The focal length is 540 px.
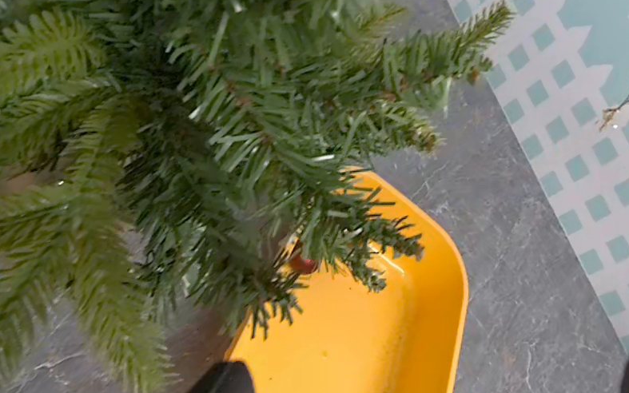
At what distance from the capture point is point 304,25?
0.514ft

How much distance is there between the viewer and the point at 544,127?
75.3 cm

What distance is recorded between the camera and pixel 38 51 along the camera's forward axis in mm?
210

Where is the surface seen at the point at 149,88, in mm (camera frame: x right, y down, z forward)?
(-65, -44, 239)

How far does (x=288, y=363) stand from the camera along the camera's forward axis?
42.7 cm

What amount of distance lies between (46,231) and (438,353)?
32.4 centimetres

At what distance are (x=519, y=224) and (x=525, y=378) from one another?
7.30 inches

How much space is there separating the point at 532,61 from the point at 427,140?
2.003ft

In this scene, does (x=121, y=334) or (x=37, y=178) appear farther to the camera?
(x=37, y=178)

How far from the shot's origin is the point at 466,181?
0.640m

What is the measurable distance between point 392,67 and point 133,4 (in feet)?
0.356

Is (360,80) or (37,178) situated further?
(37,178)

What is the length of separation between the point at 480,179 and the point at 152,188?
0.501 metres

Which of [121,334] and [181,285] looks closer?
[121,334]

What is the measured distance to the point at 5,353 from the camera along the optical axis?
0.614 ft

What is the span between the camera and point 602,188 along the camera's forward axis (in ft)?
2.289

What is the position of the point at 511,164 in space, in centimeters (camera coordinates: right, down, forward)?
(27.8, -4.2, 70.8)

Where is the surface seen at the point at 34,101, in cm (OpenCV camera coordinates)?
(-10.2, -3.6, 22.9)

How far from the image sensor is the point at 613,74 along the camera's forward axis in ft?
2.150

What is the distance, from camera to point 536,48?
2.433ft

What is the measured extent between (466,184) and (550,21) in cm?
28.8
